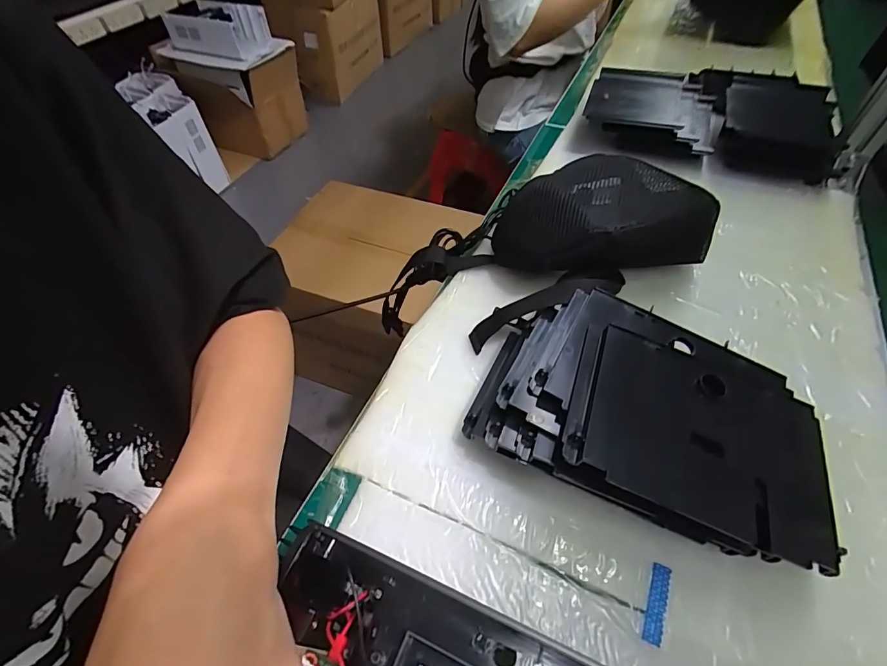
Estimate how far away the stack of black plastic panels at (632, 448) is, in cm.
33.6
